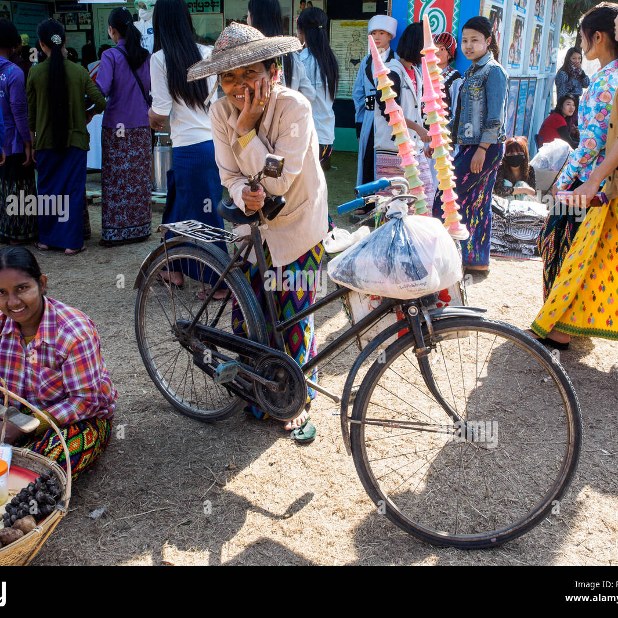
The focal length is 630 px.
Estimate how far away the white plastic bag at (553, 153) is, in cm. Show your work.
Edges: (559, 138), (535, 170)
Physical size ~ 36.8 cm
Size in the image = sqrt((559 - 535)**2 + (170 - 138)**2) = 40 px
Depth = focal length * physical size / size in the image = 630 * 36.8 / 40 = 579.6 cm
